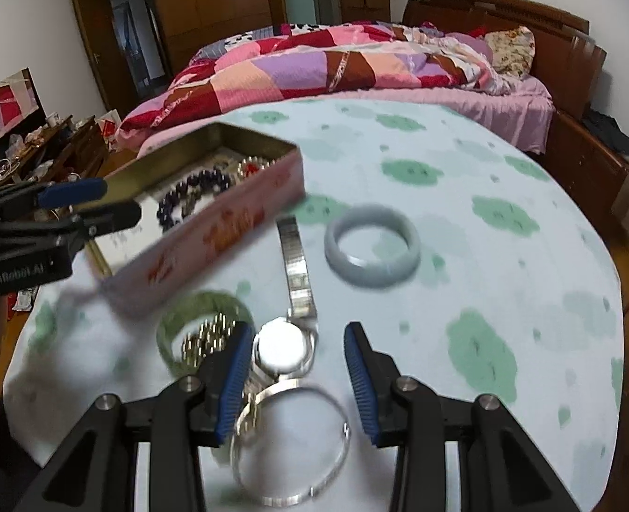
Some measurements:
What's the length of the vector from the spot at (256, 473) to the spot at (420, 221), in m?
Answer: 0.217
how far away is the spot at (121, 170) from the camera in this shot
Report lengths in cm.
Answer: 24.0
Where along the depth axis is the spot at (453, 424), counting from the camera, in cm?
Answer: 6.1
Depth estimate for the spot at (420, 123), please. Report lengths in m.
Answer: 0.347
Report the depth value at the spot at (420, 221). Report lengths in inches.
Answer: 9.1
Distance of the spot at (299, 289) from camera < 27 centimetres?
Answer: Yes.
